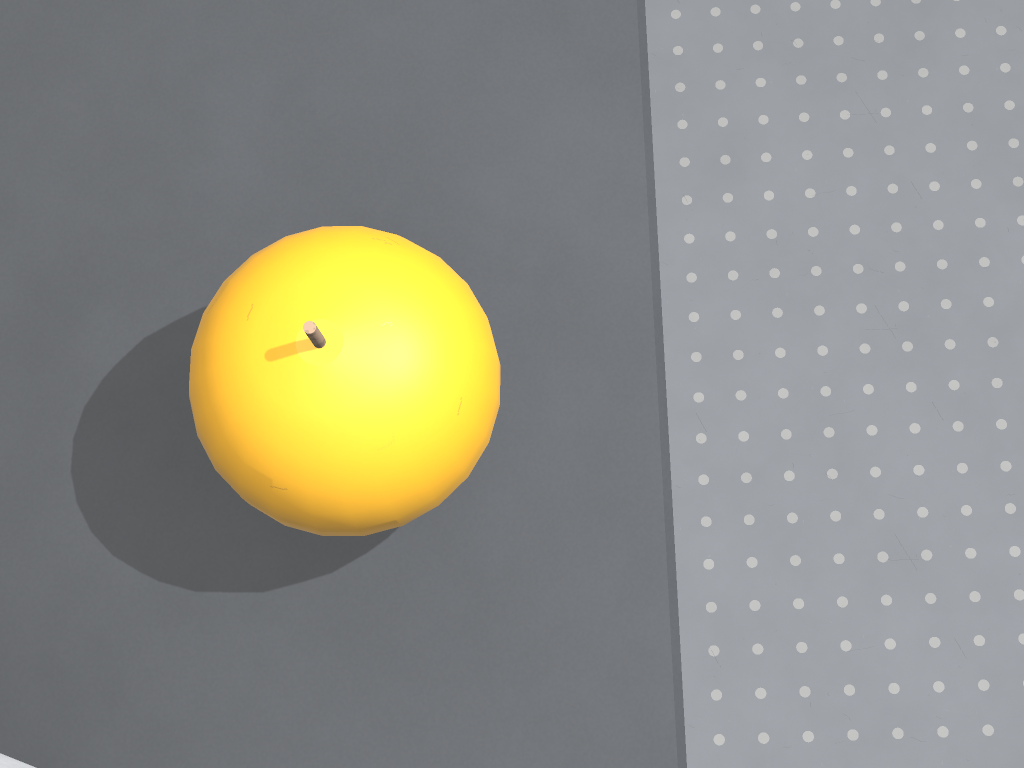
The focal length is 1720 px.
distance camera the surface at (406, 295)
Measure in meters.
0.338 m

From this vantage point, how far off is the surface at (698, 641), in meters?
1.194 m

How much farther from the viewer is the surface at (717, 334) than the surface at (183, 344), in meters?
0.851 m

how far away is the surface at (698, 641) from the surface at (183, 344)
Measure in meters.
0.844 m

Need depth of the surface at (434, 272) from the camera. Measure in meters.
0.347 m

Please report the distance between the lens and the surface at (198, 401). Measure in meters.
0.346 m

